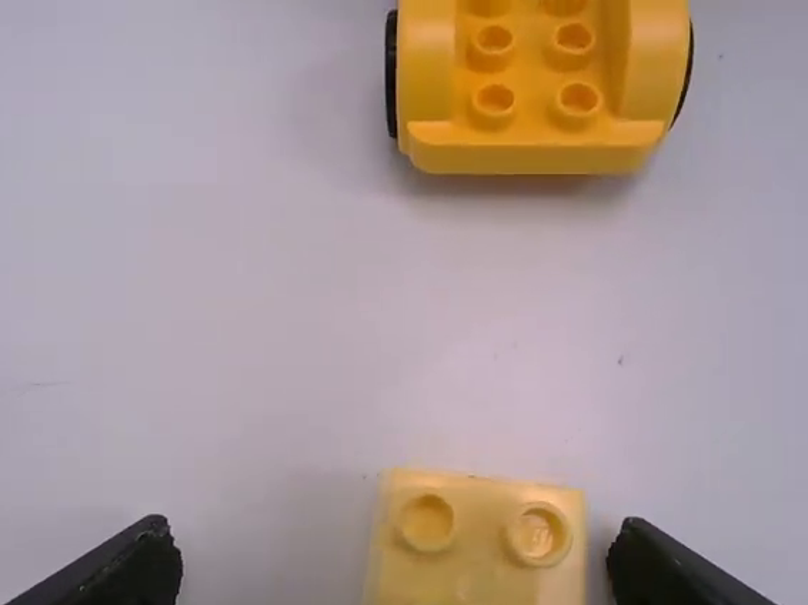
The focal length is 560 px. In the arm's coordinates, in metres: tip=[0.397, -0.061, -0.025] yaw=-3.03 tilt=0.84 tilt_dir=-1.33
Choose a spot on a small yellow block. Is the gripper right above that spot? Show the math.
Small yellow block: at (477, 578)
Going straight down, the gripper lands at: (391, 550)
Offset right in the image ~ 0.014 m
Offset up in the image ~ -0.005 m
Image right, in the arm's axes = (cos(yaw), sin(yaw)) = (cos(-3.03), sin(-3.03)) = (-0.994, -0.111)
Image up, in the arm's axes = (-sin(yaw), cos(yaw)) = (0.111, -0.994)
Move = offset right * image right + offset up * image up = 0.014 * (-0.994, -0.111) + (-0.005) * (0.111, -0.994) = (-0.014, 0.003) m
Target = tip + move = (0.397, -0.061) + (-0.014, 0.003) = (0.383, -0.058) m
Length of the move = sqrt((-0.014)**2 + 0.003**2) = 0.014 m
Lined up (within 0.02 m)? 0.014 < 0.02, so yes
